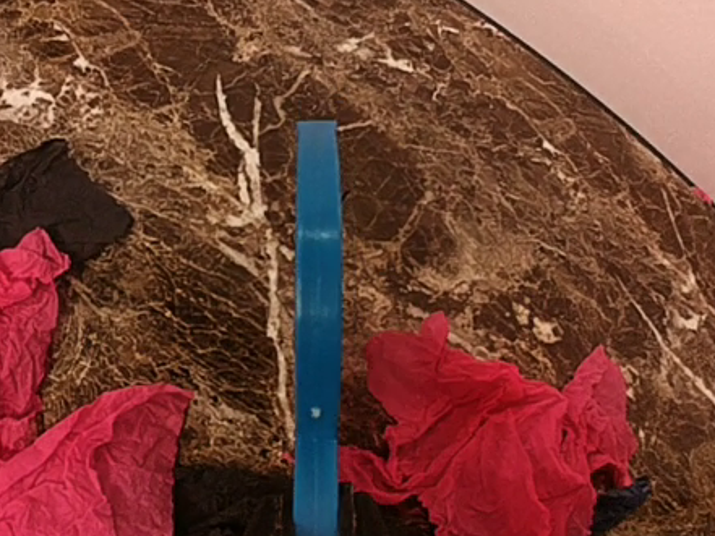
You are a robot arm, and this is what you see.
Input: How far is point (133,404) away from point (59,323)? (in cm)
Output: 4.7 cm
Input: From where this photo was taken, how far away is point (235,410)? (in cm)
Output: 19.2 cm
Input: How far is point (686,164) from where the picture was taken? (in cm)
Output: 34.3 cm
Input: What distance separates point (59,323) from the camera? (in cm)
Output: 18.4 cm
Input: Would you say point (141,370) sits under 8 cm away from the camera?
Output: No
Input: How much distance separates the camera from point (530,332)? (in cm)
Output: 24.2 cm
